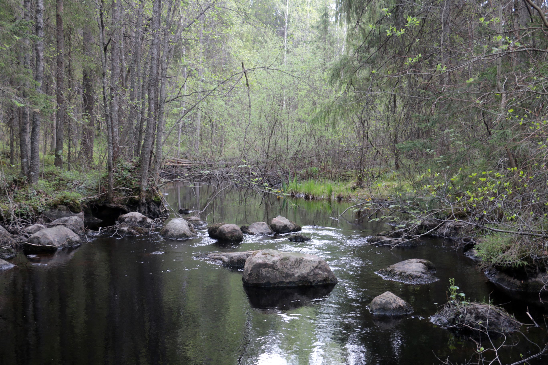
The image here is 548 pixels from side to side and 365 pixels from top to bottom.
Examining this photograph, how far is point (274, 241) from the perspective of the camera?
343 inches

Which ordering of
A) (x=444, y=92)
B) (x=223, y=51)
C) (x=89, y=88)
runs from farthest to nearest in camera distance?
(x=223, y=51) → (x=89, y=88) → (x=444, y=92)

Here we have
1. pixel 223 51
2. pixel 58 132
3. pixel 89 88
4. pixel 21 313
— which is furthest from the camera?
pixel 223 51

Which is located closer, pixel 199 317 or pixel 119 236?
pixel 199 317

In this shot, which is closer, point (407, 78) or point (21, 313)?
point (21, 313)

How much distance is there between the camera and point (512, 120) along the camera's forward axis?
174 inches

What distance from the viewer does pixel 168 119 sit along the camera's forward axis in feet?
59.3

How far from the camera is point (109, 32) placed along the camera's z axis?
12.1 m

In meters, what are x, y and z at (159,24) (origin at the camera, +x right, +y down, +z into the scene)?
(-3.33, -4.63, 10.36)

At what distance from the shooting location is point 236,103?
20688mm

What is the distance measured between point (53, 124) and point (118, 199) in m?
5.48

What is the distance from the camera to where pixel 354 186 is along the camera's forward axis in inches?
599

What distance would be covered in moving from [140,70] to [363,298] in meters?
15.7

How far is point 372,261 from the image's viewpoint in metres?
7.09

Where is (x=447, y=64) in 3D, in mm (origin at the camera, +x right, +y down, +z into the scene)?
(3586, -2441, 7320)

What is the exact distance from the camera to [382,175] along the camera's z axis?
13719 mm

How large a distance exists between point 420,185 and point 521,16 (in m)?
3.39

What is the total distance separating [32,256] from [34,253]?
322mm

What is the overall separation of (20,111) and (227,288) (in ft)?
34.8

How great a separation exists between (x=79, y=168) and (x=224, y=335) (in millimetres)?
12669

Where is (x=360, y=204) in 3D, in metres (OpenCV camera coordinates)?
(1.28, 0.32, 5.25)

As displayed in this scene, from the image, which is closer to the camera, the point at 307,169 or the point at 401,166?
the point at 401,166

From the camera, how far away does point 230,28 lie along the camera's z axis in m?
13.2
